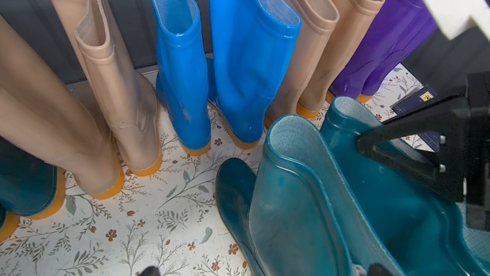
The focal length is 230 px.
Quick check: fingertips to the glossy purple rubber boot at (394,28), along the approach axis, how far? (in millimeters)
366
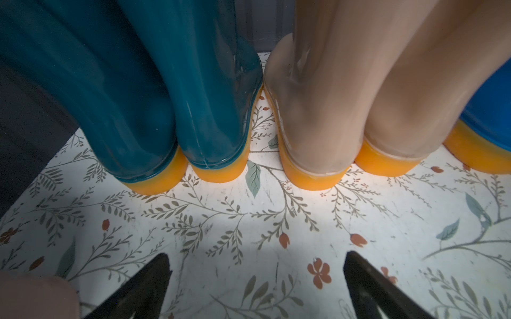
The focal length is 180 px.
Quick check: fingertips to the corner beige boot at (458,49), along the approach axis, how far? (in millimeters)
43
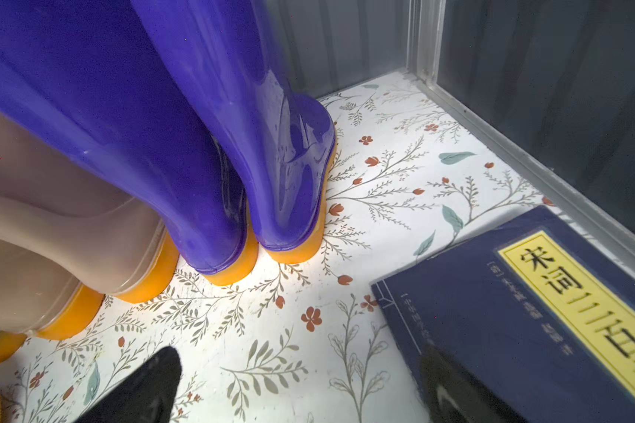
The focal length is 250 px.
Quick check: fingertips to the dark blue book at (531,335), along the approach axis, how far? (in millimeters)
38
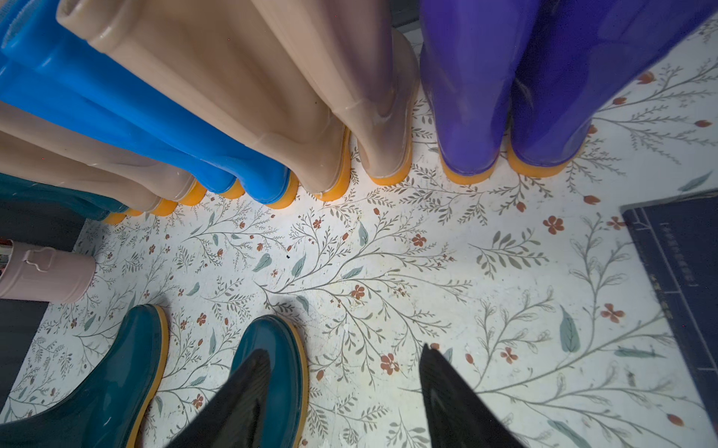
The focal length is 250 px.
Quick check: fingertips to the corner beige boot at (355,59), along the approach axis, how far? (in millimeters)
132
